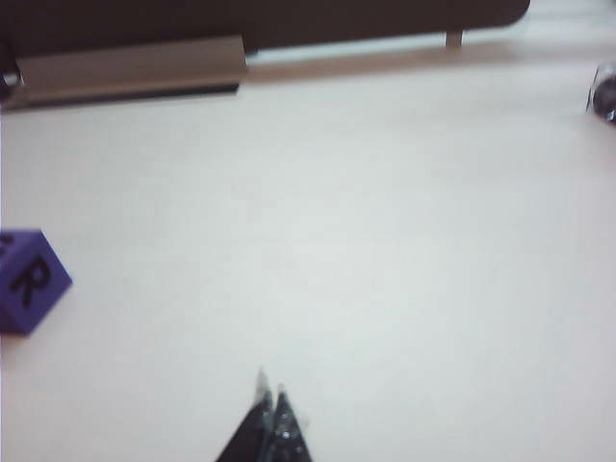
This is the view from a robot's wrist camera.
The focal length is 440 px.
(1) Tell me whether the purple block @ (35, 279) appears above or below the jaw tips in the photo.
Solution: Above
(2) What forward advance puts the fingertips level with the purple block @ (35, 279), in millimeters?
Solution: 159 millimeters
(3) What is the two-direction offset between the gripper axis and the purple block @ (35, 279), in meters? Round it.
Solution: Left 0.17 meters, down 0.09 meters
